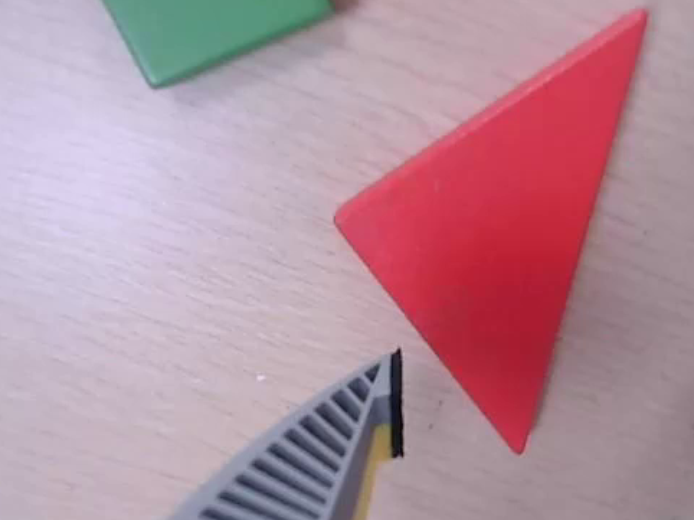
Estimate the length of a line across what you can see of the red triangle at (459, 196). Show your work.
Physical span ≈ 4.1 cm
Opposite edges: (386, 176), (585, 232)
Span in the image = √((585 - 386)² + (232 - 176)²) = 207 px
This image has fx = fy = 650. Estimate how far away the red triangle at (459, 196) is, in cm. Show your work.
Depth = focal length × physical span / span in the image = 650 × 4.1 / 207 = 12.9 cm
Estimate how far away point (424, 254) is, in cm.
13.3
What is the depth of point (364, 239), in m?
0.131
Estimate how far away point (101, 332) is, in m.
0.141
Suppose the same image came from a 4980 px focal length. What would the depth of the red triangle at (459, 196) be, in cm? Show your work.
Depth = focal length × physical span / span in the image = 4980 × 4.1 / 207 = 98.6 cm
